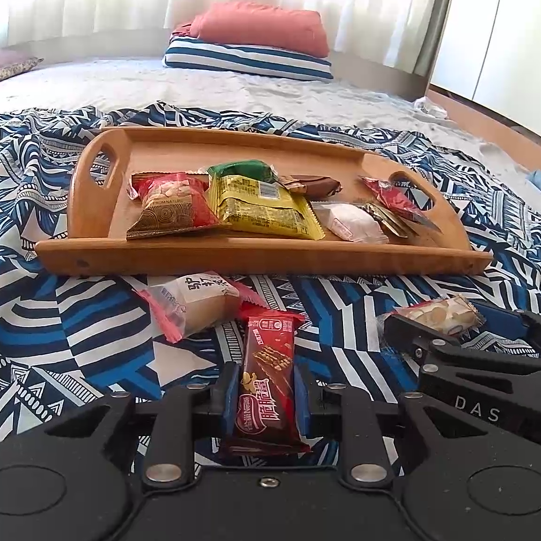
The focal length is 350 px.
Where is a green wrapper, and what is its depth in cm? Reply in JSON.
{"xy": [243, 170], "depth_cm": 29.3}
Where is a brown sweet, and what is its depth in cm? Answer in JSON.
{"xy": [315, 185], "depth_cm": 29.8}
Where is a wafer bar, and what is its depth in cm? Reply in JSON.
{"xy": [266, 385], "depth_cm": 13.8}
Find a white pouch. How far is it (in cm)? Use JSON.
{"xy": [350, 222], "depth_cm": 26.8}
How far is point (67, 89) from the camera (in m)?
0.66
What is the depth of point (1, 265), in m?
0.16
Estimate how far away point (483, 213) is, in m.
0.41
